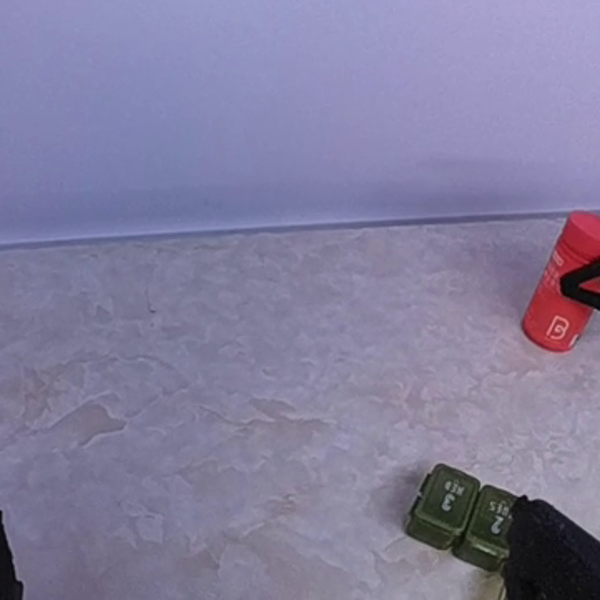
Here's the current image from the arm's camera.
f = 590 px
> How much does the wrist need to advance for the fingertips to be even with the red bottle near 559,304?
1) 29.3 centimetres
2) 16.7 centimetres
1) 29.3 centimetres
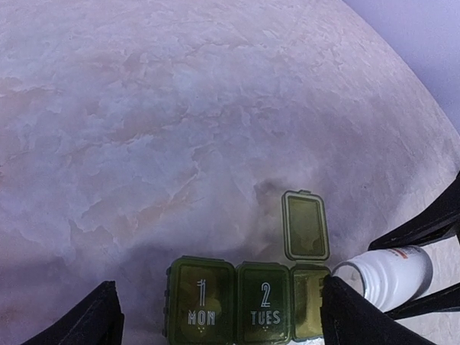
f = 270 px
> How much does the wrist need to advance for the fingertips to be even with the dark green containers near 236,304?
0.6 centimetres
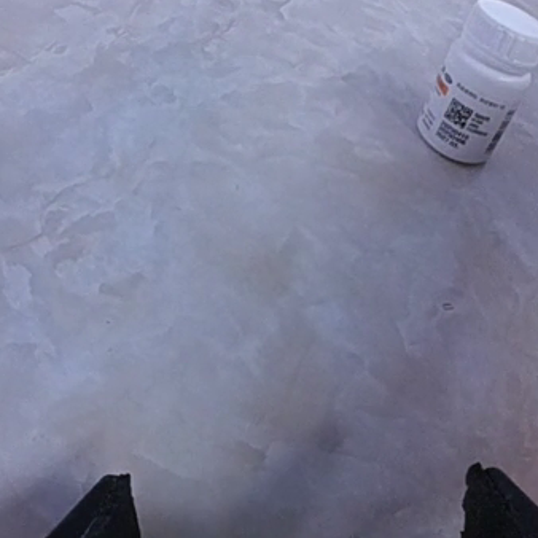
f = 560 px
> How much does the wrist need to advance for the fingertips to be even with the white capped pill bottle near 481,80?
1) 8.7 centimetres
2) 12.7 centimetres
2) 12.7 centimetres
